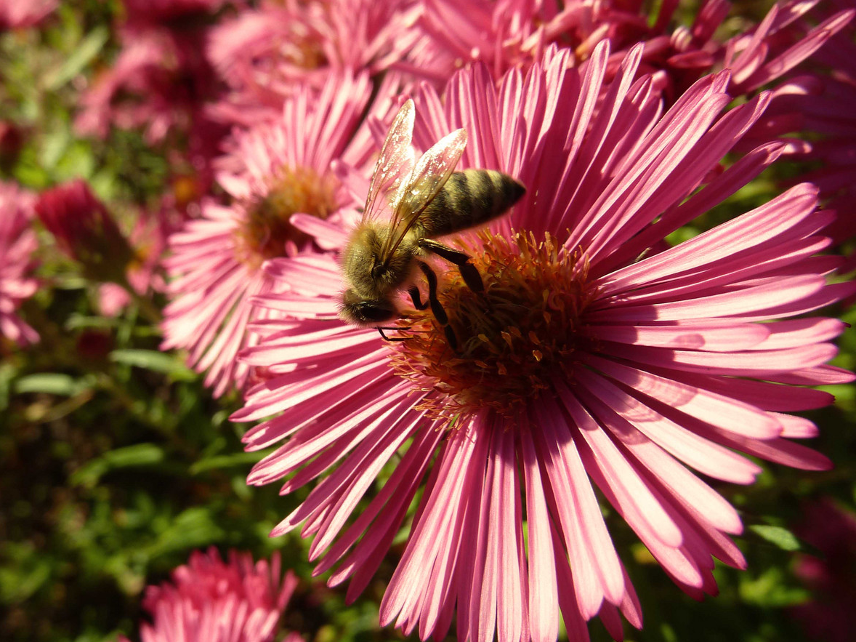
Q: Sanity check: how long is the honeybee really?
A: 1.5 cm
